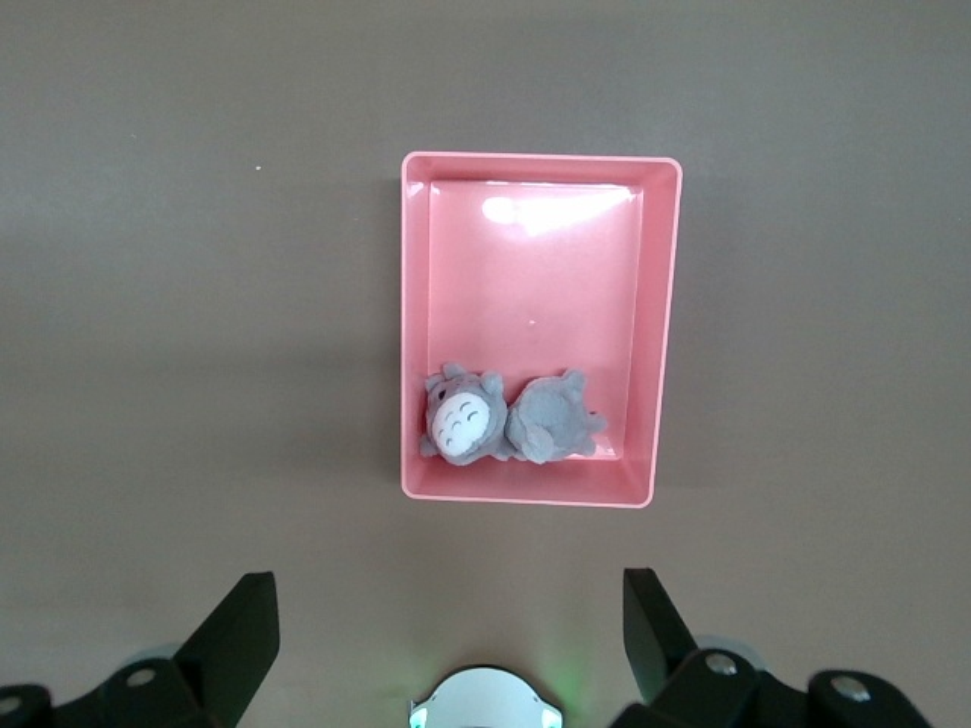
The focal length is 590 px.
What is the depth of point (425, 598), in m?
0.697
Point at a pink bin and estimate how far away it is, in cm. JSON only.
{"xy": [656, 335], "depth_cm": 54.6}
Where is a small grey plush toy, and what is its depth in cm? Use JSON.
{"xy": [458, 417], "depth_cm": 57.6}
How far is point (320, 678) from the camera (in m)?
0.727
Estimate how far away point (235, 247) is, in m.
0.623
